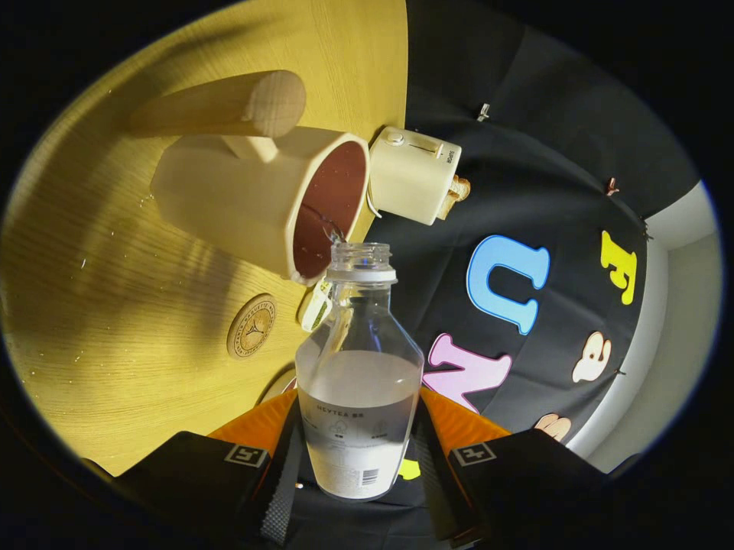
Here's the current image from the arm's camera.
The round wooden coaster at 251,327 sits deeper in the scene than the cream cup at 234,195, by 15.9 cm.
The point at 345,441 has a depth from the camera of 8.8 cm.
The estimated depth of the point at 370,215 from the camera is 65.5 cm.
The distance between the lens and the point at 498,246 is 74.7 cm.
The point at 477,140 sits 82.6 cm from the camera.
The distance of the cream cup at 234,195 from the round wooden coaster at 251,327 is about 20.2 cm.
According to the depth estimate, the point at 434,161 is 38.5 cm from the camera.
